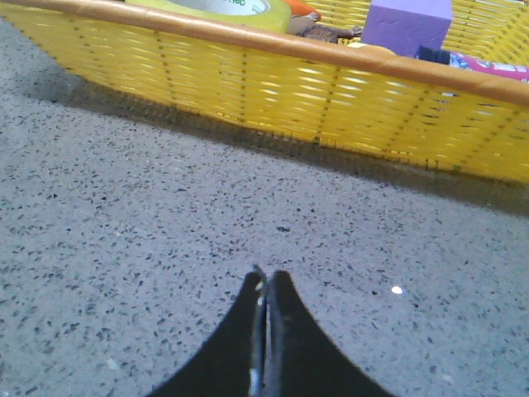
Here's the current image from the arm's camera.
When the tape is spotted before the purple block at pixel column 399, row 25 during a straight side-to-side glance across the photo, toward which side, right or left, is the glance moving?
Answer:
right
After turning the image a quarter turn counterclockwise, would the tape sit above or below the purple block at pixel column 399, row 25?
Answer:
below
